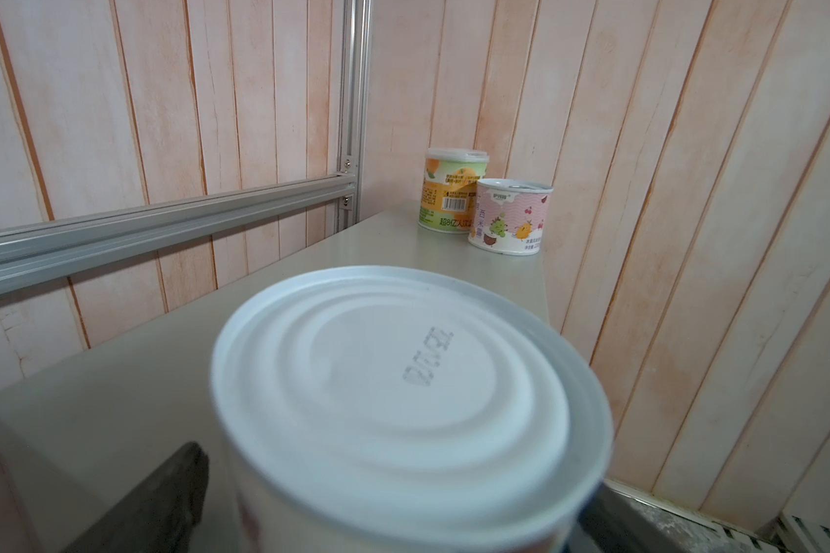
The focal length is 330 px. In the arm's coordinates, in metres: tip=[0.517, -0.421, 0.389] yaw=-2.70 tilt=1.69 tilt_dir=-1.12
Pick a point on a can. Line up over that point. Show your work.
Can: pixel (416, 416)
Spot straight below the gripper: (363, 458)
Error right in the picture ≈ 0.008 m
Error up in the picture ≈ -0.027 m (as if seen from straight overhead; perspective puts the point's pixel above the landing spot)
Picture right, in the arm's axes = (cos(yaw), sin(yaw)) = (cos(-2.70), sin(-2.70)) = (-0.904, -0.427)
Picture up, in the arm's axes = (-sin(yaw), cos(yaw)) = (0.427, -0.904)
Move = error right * picture right + error up * picture up = 0.008 * (-0.904, -0.427) + (-0.027) * (0.427, -0.904) = (-0.019, 0.021) m
Goal = tip + move = (0.517, -0.421) + (-0.019, 0.021) = (0.498, -0.400) m
Length of the move = sqrt((-0.019)^2 + 0.021^2) = 0.028 m
Lined up to begin with (within 0.02 m)? 0.028 >= 0.02, so no
